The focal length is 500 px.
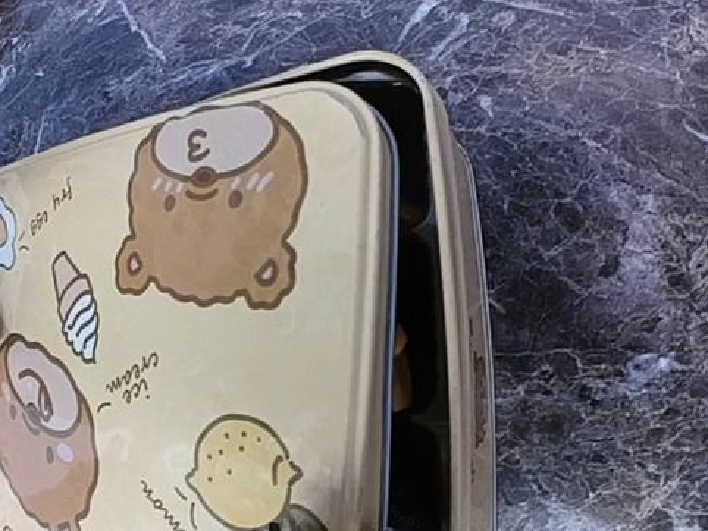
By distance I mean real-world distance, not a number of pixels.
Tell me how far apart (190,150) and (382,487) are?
0.312ft

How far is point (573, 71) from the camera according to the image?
0.155 meters

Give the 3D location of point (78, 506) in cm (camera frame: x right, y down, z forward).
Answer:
(-8.9, 7.8, 13.3)

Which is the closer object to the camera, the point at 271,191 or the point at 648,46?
the point at 271,191

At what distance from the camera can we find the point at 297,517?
99 millimetres

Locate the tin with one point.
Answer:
[472, 311]

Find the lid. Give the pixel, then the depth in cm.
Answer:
(237,385), 11.2 cm

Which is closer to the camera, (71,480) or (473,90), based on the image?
(71,480)

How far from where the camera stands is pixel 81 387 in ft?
0.449

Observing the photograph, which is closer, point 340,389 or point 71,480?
point 340,389

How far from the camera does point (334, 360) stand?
0.101 metres

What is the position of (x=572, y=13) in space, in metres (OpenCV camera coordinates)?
(0.080, -0.092, 0.157)

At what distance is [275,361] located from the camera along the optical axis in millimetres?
108

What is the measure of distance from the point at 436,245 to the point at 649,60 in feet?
0.377

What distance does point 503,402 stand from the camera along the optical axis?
0.492 feet

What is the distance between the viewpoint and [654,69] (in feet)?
0.473

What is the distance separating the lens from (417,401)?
0.106m

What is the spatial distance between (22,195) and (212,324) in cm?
10.4

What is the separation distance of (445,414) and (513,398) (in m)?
0.057
